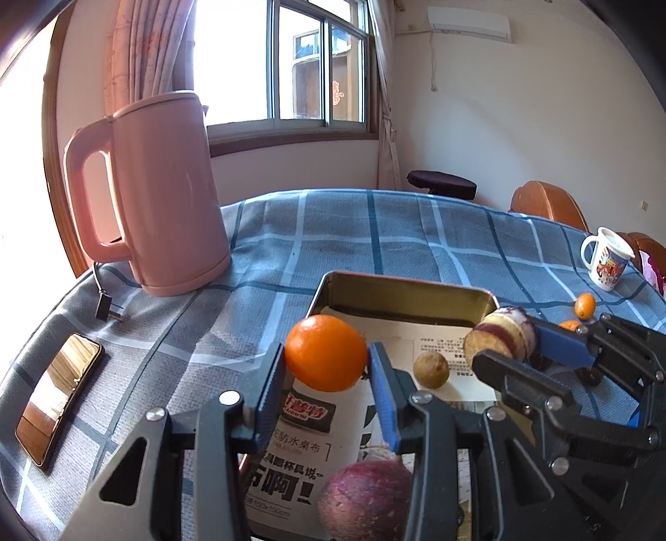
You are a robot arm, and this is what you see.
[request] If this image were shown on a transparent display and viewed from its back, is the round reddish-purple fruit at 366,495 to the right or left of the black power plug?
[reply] left
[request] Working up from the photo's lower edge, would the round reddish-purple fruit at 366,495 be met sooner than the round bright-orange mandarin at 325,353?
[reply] yes
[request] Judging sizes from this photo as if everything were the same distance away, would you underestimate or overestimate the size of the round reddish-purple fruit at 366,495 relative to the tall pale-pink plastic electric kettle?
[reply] overestimate
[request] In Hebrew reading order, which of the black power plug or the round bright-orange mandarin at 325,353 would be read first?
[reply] the round bright-orange mandarin
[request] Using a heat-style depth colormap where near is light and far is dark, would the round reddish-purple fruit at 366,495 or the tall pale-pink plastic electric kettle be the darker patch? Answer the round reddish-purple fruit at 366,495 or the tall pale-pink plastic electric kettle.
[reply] the tall pale-pink plastic electric kettle
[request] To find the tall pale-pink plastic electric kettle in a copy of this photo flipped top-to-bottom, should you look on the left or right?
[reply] left
